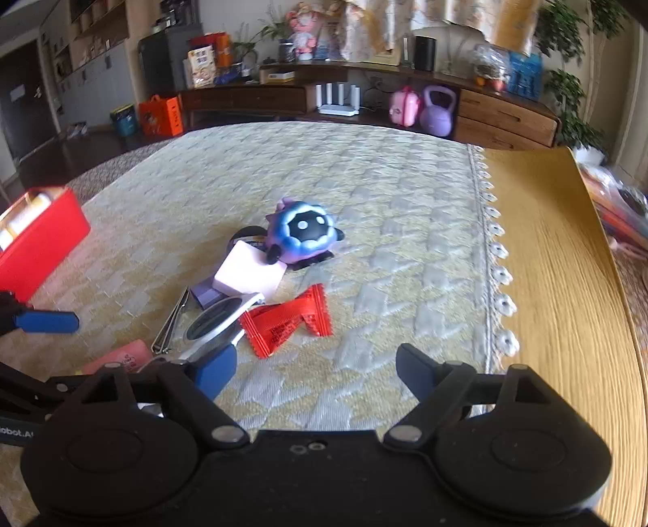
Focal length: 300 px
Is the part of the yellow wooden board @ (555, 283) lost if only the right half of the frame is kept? no
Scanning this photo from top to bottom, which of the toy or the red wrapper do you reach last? the red wrapper
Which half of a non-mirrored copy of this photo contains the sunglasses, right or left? left
